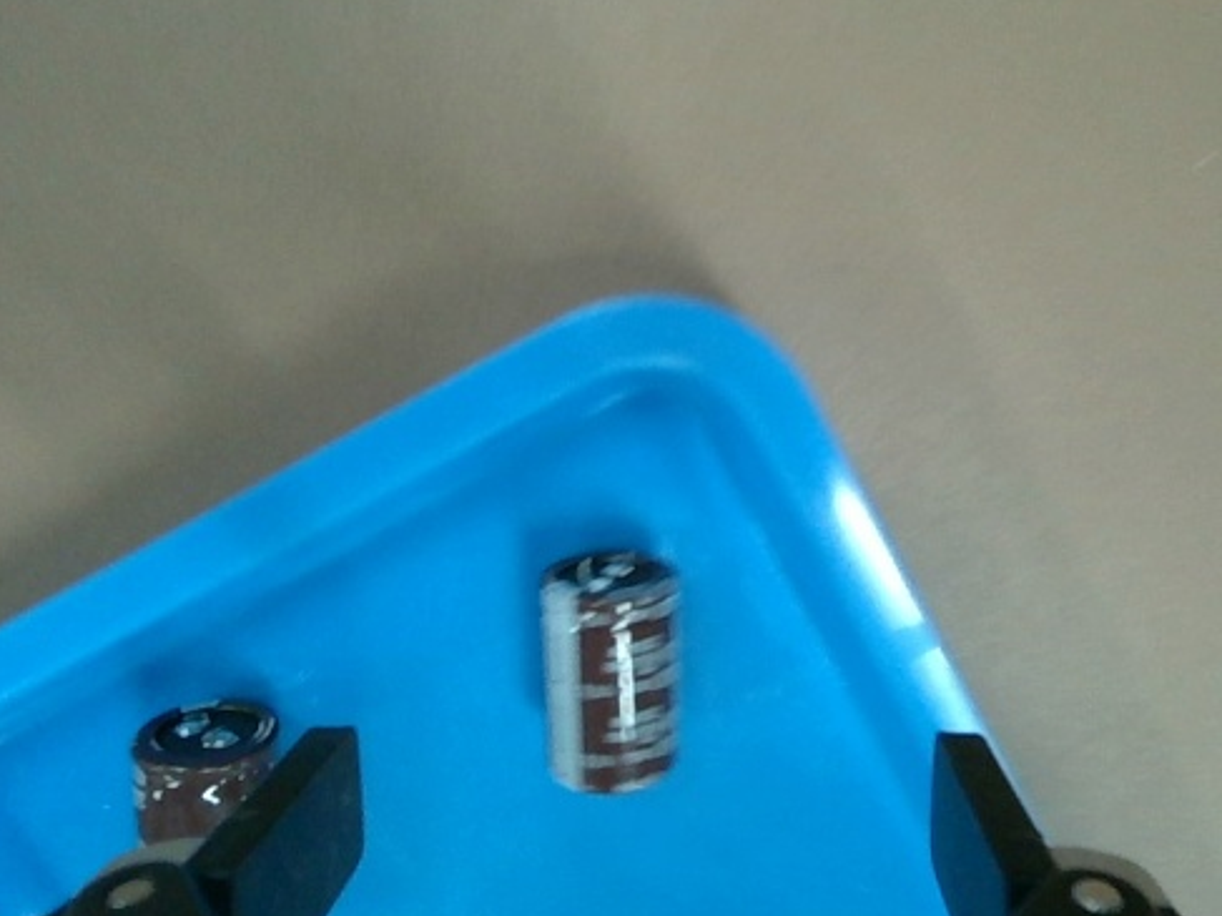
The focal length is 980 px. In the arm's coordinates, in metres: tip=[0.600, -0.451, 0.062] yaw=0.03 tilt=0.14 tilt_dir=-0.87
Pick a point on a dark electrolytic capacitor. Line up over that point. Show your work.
Dark electrolytic capacitor: pixel (608, 601)
Where the gripper would land: (642, 674)
Error right in the image ≈ -0.007 m
Error up in the image ≈ 0.016 m
Image right, in the arm's axes = (cos(yaw), sin(yaw)) = (cos(0.03), sin(0.03)) = (1.000, 0.030)
Image up, in the arm's axes = (-sin(yaw), cos(yaw)) = (-0.030, 1.000)
Move = error right * image right + error up * image up = -0.007 * (1.000, 0.030) + 0.016 * (-0.030, 1.000) = (-0.007, 0.016) m
Target = tip + move = (0.600, -0.451) + (-0.007, 0.016) = (0.593, -0.435) m
Length of the move = sqrt((-0.007)^2 + 0.016^2) = 0.017 m
Lined up already (within 0.02 m)? 0.017 < 0.02, so yes
